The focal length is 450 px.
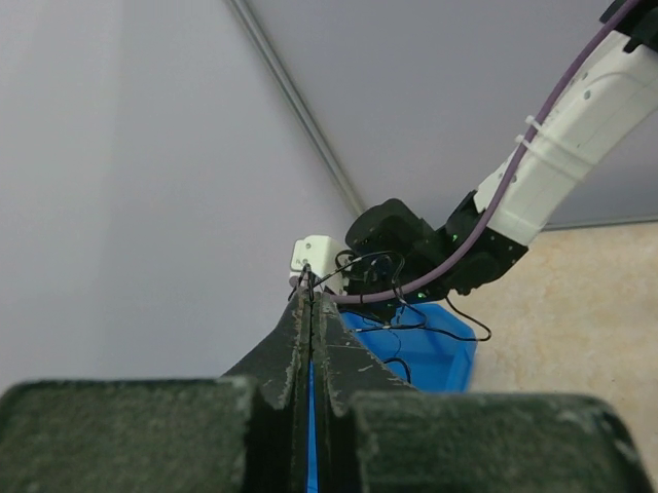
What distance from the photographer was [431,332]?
2.330 ft

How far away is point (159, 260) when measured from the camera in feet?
2.433

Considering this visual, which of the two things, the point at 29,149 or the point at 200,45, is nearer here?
the point at 29,149

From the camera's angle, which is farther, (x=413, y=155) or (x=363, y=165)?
(x=363, y=165)

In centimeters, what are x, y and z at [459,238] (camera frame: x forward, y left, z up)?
(44.9, -12.9, 0.8)

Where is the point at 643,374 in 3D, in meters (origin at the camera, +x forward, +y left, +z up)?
(0.567, -0.395, -0.161)

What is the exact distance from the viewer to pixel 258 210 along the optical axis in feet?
2.984

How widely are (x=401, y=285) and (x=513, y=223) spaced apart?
0.415ft

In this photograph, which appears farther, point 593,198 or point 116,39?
point 593,198

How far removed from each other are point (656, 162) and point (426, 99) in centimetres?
39.8

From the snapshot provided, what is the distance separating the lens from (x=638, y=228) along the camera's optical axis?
2.450ft

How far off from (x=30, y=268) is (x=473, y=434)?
2.308 ft

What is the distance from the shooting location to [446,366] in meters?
0.709

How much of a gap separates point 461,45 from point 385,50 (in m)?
0.140

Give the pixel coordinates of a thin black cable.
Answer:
[425, 327]

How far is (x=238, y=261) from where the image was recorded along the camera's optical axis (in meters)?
0.863

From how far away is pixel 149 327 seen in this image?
2.364 ft

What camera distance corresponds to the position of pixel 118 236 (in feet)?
2.270
